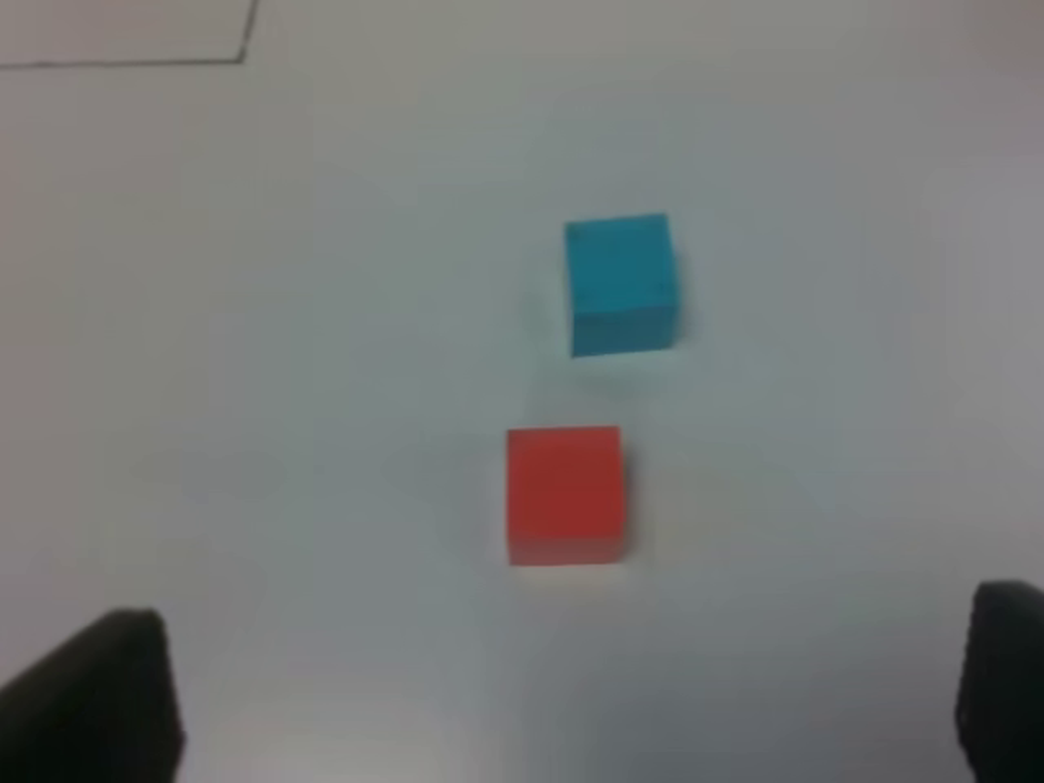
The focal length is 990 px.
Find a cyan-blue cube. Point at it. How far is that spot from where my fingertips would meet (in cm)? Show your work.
Where the fingertips would meet: pixel (546, 640), depth ≈ 12.0 cm
Cyan-blue cube: pixel (619, 283), depth ≈ 37.0 cm
Ahead = object depth - fingertip depth = 37.0 - 12.0 = 25.0 cm
Right of the fingertips ≈ 3.2 cm
Down from the fingertips ≈ -7.1 cm
Total distance = √(ahead² + right² + down²) = √(25.0² + 3.2² + (-7.1)²) = 26.2 cm
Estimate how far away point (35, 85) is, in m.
0.47
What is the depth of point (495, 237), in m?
0.43
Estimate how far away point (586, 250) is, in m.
0.38
